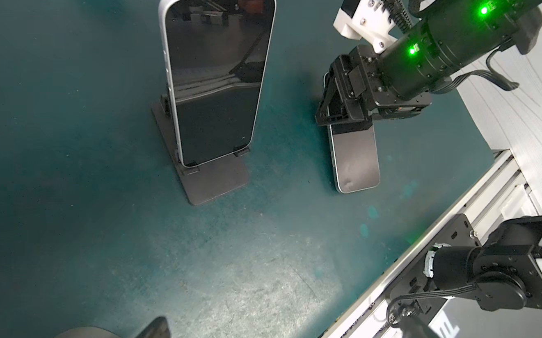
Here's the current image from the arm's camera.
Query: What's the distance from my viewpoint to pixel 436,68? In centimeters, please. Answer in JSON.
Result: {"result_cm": 24.0}
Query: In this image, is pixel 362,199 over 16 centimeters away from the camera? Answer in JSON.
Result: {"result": true}
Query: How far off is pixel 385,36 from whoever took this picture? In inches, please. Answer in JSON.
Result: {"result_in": 11.9}
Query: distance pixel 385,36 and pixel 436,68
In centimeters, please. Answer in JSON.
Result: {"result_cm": 8.5}
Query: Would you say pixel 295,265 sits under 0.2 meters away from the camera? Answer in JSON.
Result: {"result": false}
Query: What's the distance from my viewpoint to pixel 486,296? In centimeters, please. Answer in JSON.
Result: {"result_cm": 26.9}
